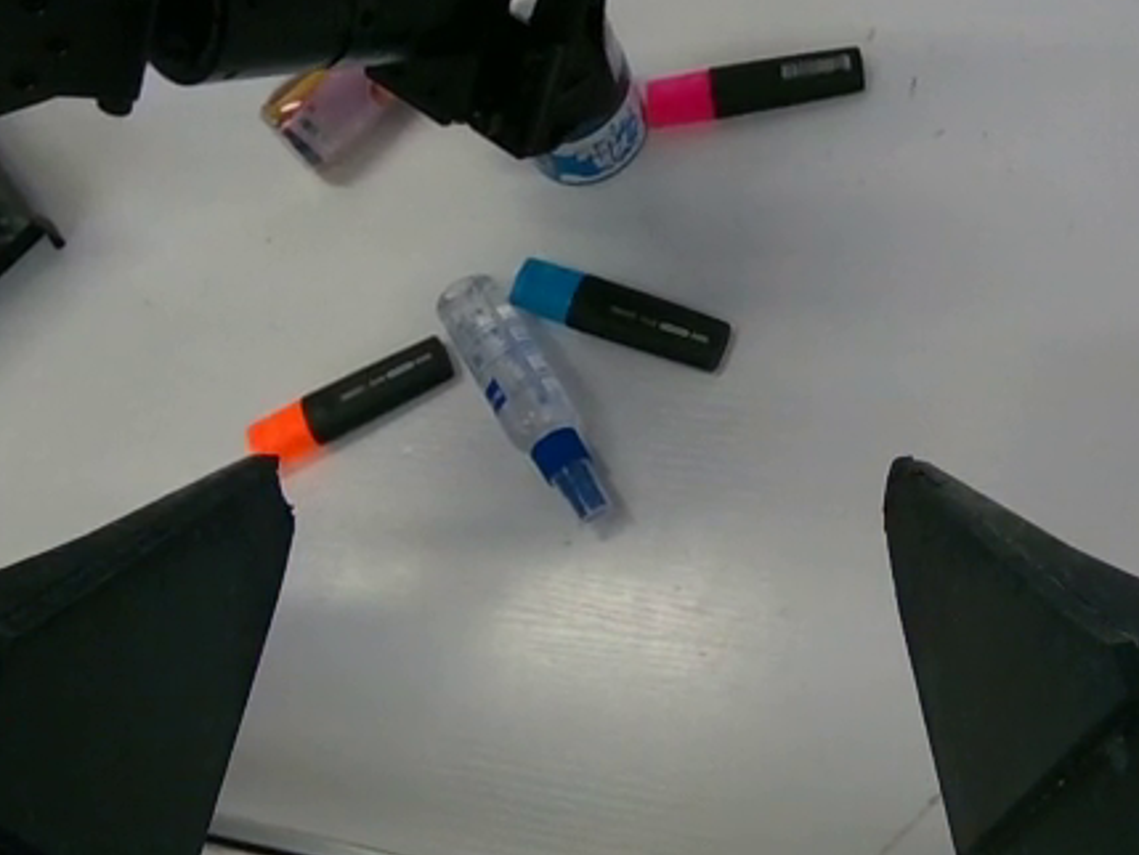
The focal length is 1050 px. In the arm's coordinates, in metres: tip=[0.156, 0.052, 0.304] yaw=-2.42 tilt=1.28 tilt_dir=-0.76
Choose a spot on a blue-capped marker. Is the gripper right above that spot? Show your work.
Blue-capped marker: pixel (622, 317)
Spot straight below the gripper: (821, 674)
Error right in the image ≈ -0.077 m
Error up in the image ≈ 0.154 m
Image right, in the arm's axes = (cos(yaw), sin(yaw)) = (cos(-2.42), sin(-2.42)) = (-0.751, -0.661)
Image up, in the arm's axes = (-sin(yaw), cos(yaw)) = (0.661, -0.751)
Move = error right × image right + error up × image up = -0.077 × (-0.751, -0.661) + 0.154 × (0.661, -0.751) = (0.160, -0.065) m
New position = tip + move = (0.156, 0.052) + (0.160, -0.065) = (0.316, -0.013) m
Distance to move = √(0.160² + (-0.065)²) = 0.173 m
Lined up (within 0.02 m)? 0.173 ≥ 0.02, so no
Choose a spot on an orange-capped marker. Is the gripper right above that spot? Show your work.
Orange-capped marker: pixel (346, 394)
Spot straight below the gripper: (821, 674)
Error right in the image ≈ -0.212 m
Error up in the image ≈ 0.130 m
Image right, in the arm's axes = (cos(yaw), sin(yaw)) = (cos(-2.42), sin(-2.42)) = (-0.751, -0.661)
Image up, in the arm's axes = (-sin(yaw), cos(yaw)) = (0.661, -0.751)
Move = error right × image right + error up × image up = -0.212 × (-0.751, -0.661) + 0.130 × (0.661, -0.751) = (0.245, 0.043) m
New position = tip + move = (0.156, 0.052) + (0.245, 0.043) = (0.401, 0.095) m
Distance to move = √(0.245² + 0.043²) = 0.249 m
Lined up (within 0.02 m)? 0.249 ≥ 0.02, so no
